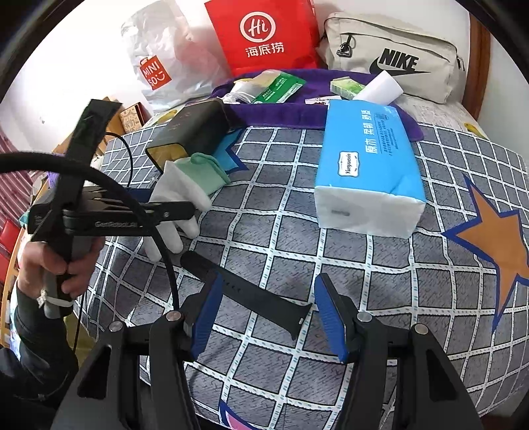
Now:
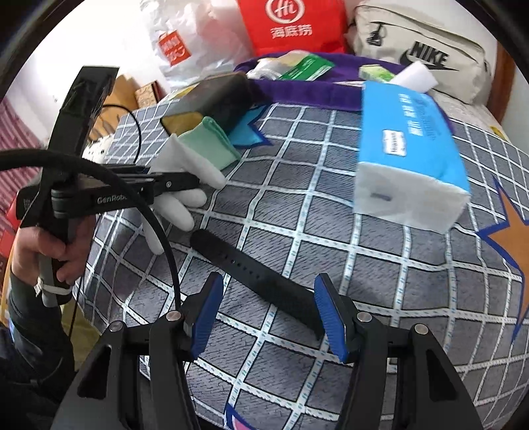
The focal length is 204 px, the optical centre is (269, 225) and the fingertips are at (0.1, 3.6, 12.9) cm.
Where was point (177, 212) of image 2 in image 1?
[170, 236]
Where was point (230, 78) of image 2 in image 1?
[208, 105]
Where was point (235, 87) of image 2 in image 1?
[213, 114]
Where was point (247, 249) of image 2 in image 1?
[229, 266]
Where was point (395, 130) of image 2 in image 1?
[350, 151]
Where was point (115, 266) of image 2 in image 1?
[116, 287]
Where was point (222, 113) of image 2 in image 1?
[201, 141]
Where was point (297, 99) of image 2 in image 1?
[270, 121]
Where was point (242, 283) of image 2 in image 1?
[226, 296]
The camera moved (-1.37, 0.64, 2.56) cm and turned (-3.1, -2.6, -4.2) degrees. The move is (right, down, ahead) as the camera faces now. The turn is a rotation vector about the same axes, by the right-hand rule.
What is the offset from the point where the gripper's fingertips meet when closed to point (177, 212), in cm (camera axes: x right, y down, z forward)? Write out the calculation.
Match in image 1: (170, 236)
Lens distortion: small
With the camera's turn undone = (170, 236) rotated by (3.1, 2.6, 4.2) degrees = (181, 218)
Disparity in y = 218 − 212 = 6 px, too small to triangulate
Estimated depth ≈ 17.1 cm
Right of the camera ≈ -8.3 cm
Down from the camera ≈ -1.2 cm
Offset = (right, down, depth) − fingertips = (-8.3, -1.2, 17.1) − (0.1, 3.6, 12.9) = (-8.4, -4.8, 4.2) cm
Between the fingers? no
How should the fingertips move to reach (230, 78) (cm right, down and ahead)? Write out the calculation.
Match in image 1: (208, 105)
Lens distortion: too large to triangulate
Estimated depth ≈ 22.4 cm
Right of the camera ≈ -5.3 cm
Down from the camera ≈ -20.3 cm
Offset = (right, down, depth) − fingertips = (-5.3, -20.3, 22.4) − (0.1, 3.6, 12.9) = (-5.4, -23.9, 9.5) cm
Between the fingers? no
